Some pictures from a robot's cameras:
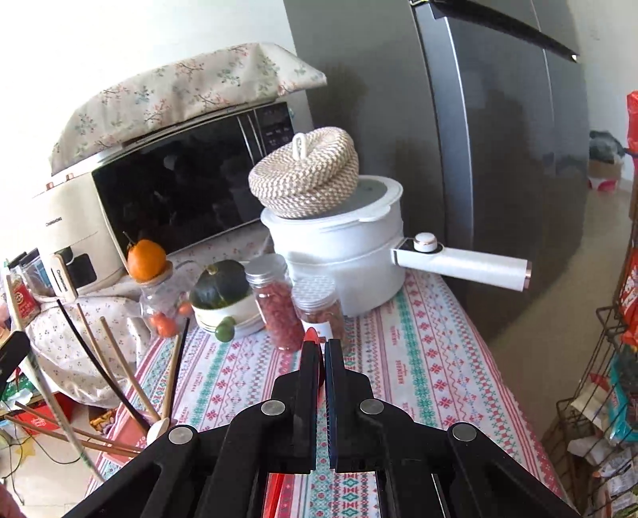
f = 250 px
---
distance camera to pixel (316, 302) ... 36.0 cm
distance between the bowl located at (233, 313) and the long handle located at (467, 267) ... 36.7 cm
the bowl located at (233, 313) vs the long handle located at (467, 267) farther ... the bowl
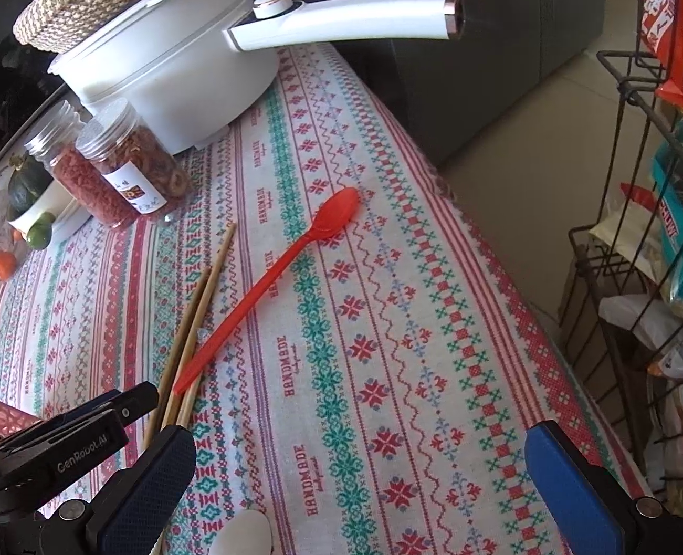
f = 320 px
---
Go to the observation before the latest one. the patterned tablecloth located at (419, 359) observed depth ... 38.4 cm
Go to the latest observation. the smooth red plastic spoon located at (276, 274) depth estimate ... 26.3 cm
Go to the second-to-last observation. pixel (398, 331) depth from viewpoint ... 44.3 cm
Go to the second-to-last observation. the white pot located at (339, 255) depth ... 41.9 cm
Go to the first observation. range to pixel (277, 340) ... 44.2 cm
